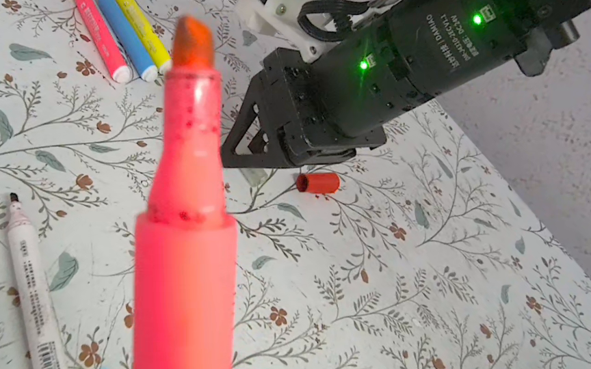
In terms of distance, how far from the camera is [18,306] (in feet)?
0.729

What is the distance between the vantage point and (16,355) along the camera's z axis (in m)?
0.210

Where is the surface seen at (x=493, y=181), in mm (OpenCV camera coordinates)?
(231, -3, 644)

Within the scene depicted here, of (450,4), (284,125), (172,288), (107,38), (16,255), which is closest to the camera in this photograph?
(172,288)

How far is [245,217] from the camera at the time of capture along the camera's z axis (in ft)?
1.184

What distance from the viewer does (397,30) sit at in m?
0.278

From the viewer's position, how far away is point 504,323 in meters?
0.480

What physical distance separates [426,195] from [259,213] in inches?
9.02

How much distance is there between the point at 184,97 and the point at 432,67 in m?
0.234

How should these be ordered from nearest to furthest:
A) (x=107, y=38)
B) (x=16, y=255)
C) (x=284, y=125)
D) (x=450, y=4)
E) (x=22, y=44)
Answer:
(x=16, y=255) → (x=450, y=4) → (x=284, y=125) → (x=22, y=44) → (x=107, y=38)

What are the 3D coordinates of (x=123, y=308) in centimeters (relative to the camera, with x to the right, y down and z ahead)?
(-10.4, 7.0, 25.9)

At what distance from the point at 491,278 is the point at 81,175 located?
0.406 meters

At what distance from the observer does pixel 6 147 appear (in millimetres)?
268

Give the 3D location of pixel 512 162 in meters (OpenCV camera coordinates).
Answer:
(0.277, -0.027, 0.709)

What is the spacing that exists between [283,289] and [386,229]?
0.151 metres

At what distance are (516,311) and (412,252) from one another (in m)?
0.121

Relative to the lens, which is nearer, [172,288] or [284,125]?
[172,288]

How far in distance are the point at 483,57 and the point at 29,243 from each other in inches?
10.17

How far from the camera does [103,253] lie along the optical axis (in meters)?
0.270

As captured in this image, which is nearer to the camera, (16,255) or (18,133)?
(16,255)

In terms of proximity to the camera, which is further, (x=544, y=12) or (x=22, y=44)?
(x=22, y=44)

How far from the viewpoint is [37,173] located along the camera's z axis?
0.272m

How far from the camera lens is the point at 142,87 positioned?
37.6 cm
